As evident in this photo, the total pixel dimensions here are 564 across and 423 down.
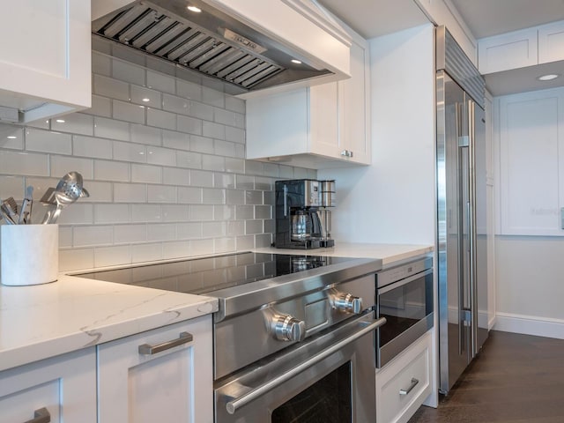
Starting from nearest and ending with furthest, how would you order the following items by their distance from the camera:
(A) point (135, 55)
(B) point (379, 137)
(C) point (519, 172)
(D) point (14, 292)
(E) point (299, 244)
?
1. (D) point (14, 292)
2. (A) point (135, 55)
3. (E) point (299, 244)
4. (B) point (379, 137)
5. (C) point (519, 172)

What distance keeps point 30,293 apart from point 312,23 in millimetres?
1310

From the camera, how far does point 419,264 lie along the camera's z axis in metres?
2.14

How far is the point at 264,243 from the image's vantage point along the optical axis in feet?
7.35

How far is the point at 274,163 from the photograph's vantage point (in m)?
2.31

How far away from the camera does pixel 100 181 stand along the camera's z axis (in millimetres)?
1448

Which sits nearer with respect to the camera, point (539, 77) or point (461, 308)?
point (461, 308)

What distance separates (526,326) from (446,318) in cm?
188

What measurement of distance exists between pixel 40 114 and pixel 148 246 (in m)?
0.66

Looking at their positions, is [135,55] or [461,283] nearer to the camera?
[135,55]

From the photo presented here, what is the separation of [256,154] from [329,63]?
63cm

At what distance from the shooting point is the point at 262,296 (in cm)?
106

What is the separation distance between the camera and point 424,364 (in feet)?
7.34

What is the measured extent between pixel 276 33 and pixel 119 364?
1.12 meters

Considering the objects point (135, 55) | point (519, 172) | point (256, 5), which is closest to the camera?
point (256, 5)

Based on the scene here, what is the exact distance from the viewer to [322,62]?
162cm

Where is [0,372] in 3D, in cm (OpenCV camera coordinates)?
(-40, 23, 58)

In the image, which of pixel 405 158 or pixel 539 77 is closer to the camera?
pixel 405 158

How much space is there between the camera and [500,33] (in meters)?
3.10

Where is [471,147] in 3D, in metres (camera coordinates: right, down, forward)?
(1.28, -0.43, 2.77)

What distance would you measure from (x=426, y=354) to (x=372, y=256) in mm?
877

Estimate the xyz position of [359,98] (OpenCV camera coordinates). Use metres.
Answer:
(0.46, -0.67, 2.42)

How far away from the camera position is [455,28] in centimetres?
272
